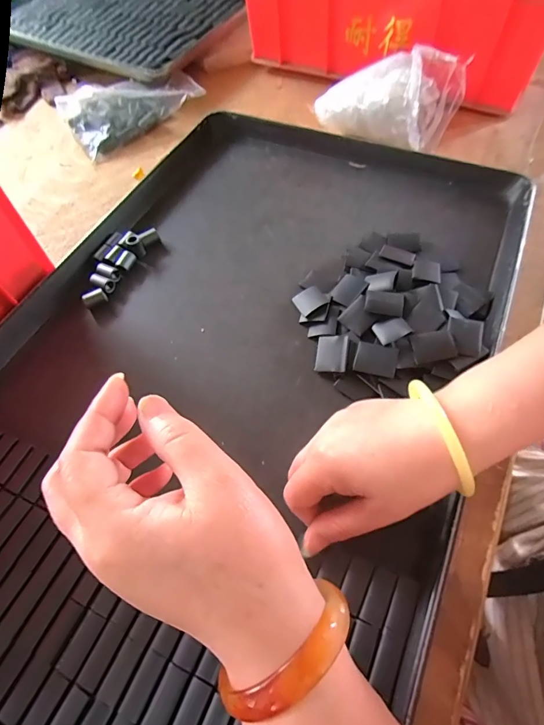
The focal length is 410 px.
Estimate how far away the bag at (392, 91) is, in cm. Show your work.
Opposite edges: (314, 101), (462, 101)
Physical size: about 16.7 cm
Size in pixels = 462 - 314 = 148 px
Depth = focal length * physical size / size in pixels = 410 * 16.7 / 148 = 46.3 cm
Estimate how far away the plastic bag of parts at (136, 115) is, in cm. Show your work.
Opposite edges: (75, 139), (188, 75)
Physical size: about 17.6 cm
Size in pixels = sqrt((188 - 75)^2 + (139 - 75)^2) = 130 px
Depth = focal length * physical size / size in pixels = 410 * 17.6 / 130 = 55.5 cm
